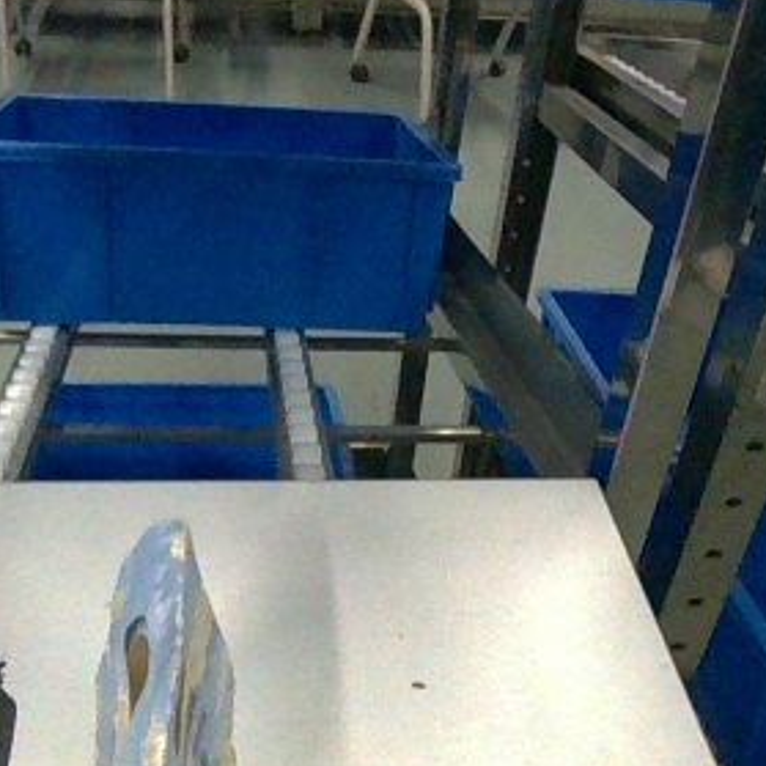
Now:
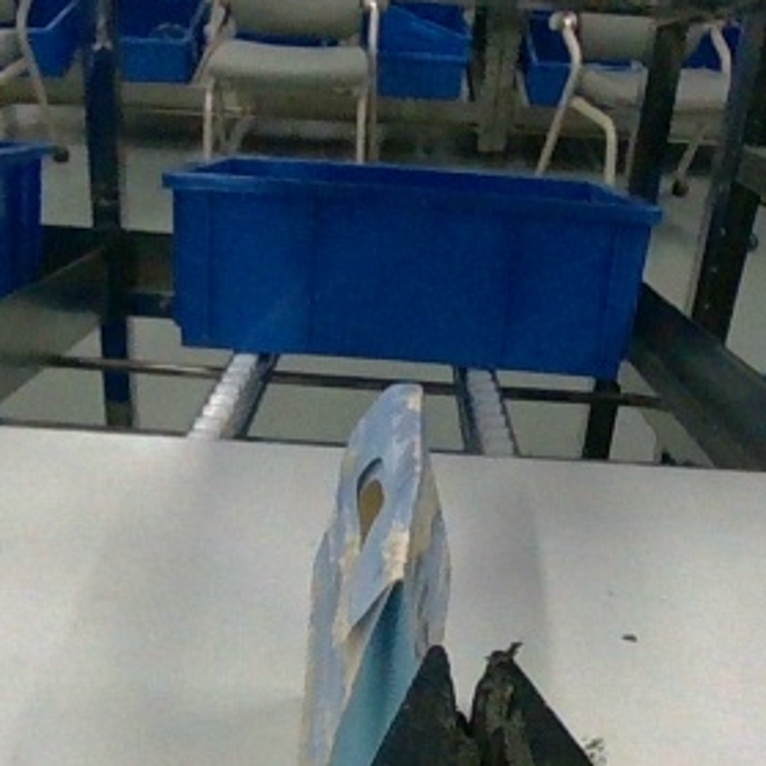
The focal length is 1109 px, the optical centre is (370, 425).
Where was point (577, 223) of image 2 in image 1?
[379, 183]
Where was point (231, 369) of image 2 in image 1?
[30, 346]
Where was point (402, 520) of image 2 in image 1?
[160, 715]
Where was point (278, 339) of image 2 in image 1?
[77, 308]
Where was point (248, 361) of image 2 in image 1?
[47, 334]
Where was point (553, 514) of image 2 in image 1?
[347, 546]
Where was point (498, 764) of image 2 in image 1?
on the gripper
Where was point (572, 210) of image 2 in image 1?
[372, 169]
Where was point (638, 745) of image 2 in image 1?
out of view
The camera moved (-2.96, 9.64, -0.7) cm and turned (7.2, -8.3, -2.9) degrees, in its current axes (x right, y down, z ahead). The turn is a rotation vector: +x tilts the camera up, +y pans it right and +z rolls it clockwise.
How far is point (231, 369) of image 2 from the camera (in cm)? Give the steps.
Same point in image 1: (30, 346)
Lens distortion: small
Without the rotation = (30, 346) rotated by (-7.2, 8.3, 2.9) degrees = (201, 473)
Disparity in y = 473 − 369 = 104 px
Pixels from centre = 473 − 425 = 48 px
Depth = (focal length × move down − pixels from centre × move ahead) / disparity = (1109 × 9.64 − 48 × (-0.7)) / 104 = (10690.76 − (-33.6)) / 104 = 10724.36 / 104 = 103.1 cm
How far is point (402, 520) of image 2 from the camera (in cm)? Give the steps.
Same point in image 1: (160, 715)
Lens distortion: small
Without the rotation = (160, 715) rotated by (-7.2, 8.3, 2.9) degrees = (300, 856)
Disparity in y = 856 − 520 = 336 px
Pixels from centre = 856 − 425 = 431 px
Depth = (focal length × move down − pixels from centre × move ahead) / disparity = (1109 × 9.64 − 431 × (-0.7)) / 336 = (10690.76 − (-301.7)) / 336 = 10992.46 / 336 = 32.7 cm
